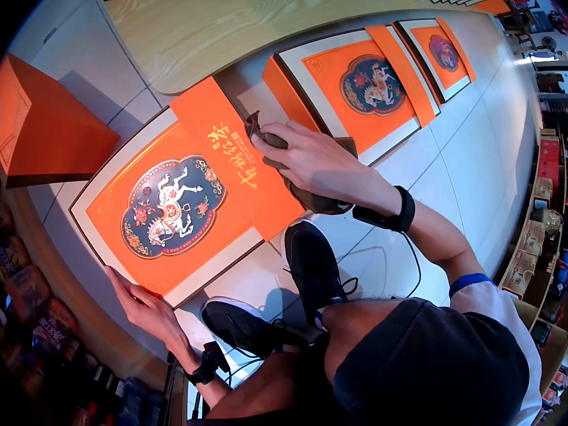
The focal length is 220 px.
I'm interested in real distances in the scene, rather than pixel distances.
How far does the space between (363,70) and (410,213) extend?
0.982 feet

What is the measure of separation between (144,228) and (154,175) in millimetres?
85

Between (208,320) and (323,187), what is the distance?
369 millimetres

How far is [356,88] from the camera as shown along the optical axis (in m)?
0.35

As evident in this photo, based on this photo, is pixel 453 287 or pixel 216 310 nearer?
pixel 453 287

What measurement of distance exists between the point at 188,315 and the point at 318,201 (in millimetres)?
401

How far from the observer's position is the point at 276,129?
0.927ft

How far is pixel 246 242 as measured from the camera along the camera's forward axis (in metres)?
0.34

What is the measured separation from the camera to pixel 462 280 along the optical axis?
20.1cm

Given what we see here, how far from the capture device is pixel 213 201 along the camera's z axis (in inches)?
12.61

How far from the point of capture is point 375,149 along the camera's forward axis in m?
0.38

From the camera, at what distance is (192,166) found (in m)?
0.30

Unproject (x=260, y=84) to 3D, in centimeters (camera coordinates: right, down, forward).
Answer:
(-5.3, -27.4, 40.8)

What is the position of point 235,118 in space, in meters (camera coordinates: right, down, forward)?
(-0.076, -0.144, 0.306)

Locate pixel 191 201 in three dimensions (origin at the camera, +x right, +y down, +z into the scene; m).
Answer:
(-0.141, -0.018, 0.312)

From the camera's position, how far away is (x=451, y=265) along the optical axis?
0.26m

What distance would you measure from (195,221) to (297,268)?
22.2 cm

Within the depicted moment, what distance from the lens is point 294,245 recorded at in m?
0.43

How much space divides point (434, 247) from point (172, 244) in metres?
0.41
